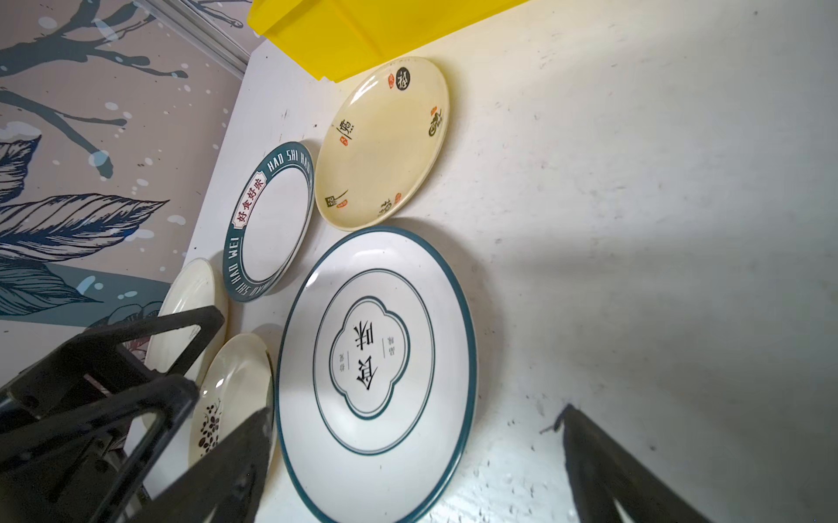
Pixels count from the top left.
Query: Advance the TCP 30 centimetres along its approach direction: would it remain short of the small plate at (385, 135)? (Y/N)
Result: N
Query: How much approach distance remains between the fingertips and the teal-rimmed lettered plate at (272, 215)? Reply in plain English.
Result: Along where the gripper points, the separation between its tips and the teal-rimmed lettered plate at (272, 215) is 27.7 centimetres.
Query: Side of the small plate at (385, 135) with respect to the end effector: left or right? Reply in plain English.
Result: In this image, the small plate at (385, 135) sits on the gripper's left.
Query: wrist camera vertical offset from the gripper axis to the small plate at (385, 135)
Reply in plain English.
Result: For the arm to point straight at the small plate at (385, 135), its up/down shift in the gripper's own frame is 6.0 centimetres up.
Query: What's the sideways correction so the jaws line up with the teal-rimmed lettered plate at (272, 215)? Reply in plain English.
Result: Relative to the jaws, the side-to-side position of the teal-rimmed lettered plate at (272, 215) is 17.1 centimetres left.
